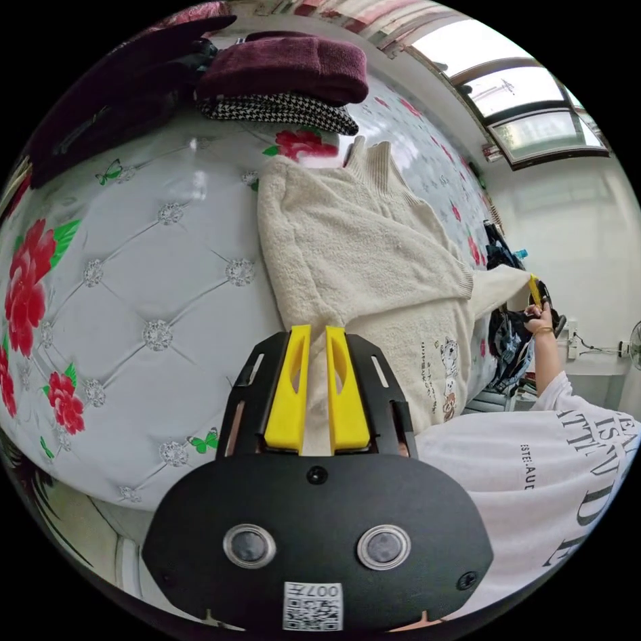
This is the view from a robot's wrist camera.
[request] please estimate depth for the surface at 267,183
(1) 19.6 centimetres
(2) 29.1 centimetres
[reply] (1)
[request] please estimate depth for the surface at 175,306
(1) 69.9 centimetres
(2) 16.4 centimetres
(3) 33.8 centimetres
(4) 7.9 centimetres
[reply] (2)
[request] please estimate depth for the surface at 353,231
(1) 25.7 centimetres
(2) 13.2 centimetres
[reply] (1)
[request] please estimate depth for the surface at 394,232
(1) 20.4 centimetres
(2) 42.7 centimetres
(3) 29.5 centimetres
(4) 14.1 centimetres
[reply] (3)
[request] please estimate depth for the surface at 440,265
(1) 70.3 centimetres
(2) 35.6 centimetres
[reply] (2)
[request] please estimate depth for the surface at 294,447
(1) 5.9 centimetres
(2) 3.2 centimetres
[reply] (1)
